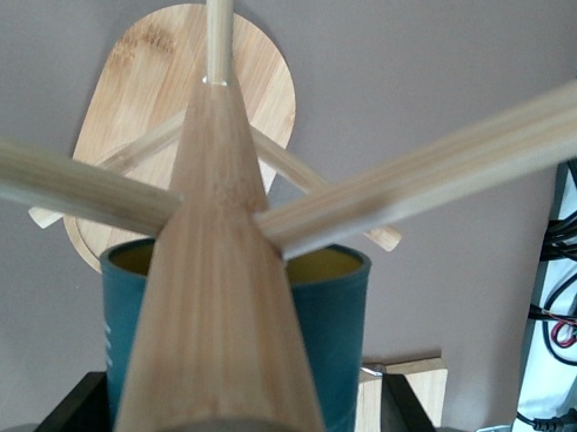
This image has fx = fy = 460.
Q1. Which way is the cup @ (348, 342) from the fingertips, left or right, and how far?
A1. Right: 2.9 cm.

